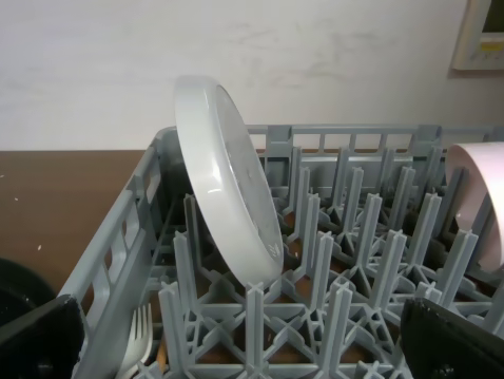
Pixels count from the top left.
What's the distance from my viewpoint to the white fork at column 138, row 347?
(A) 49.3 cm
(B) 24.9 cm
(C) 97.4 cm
B

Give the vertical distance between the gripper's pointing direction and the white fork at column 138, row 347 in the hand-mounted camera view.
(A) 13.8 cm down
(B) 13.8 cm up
A

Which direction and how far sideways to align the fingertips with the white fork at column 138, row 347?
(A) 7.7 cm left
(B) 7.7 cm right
A

